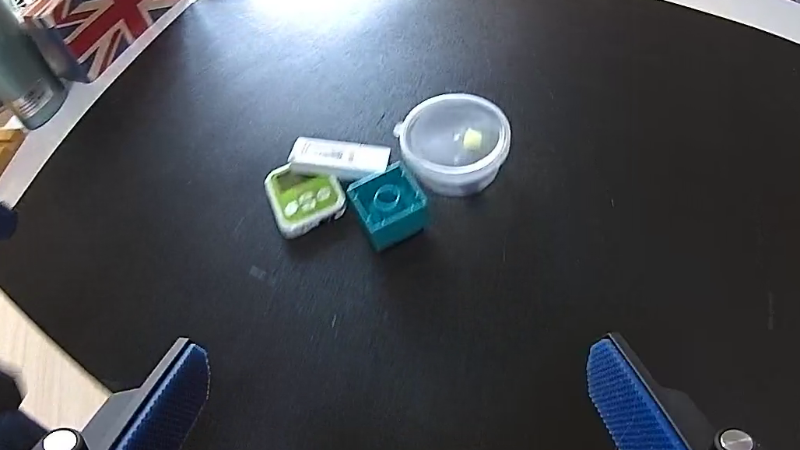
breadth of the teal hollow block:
3 cm.
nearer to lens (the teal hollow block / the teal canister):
The teal hollow block.
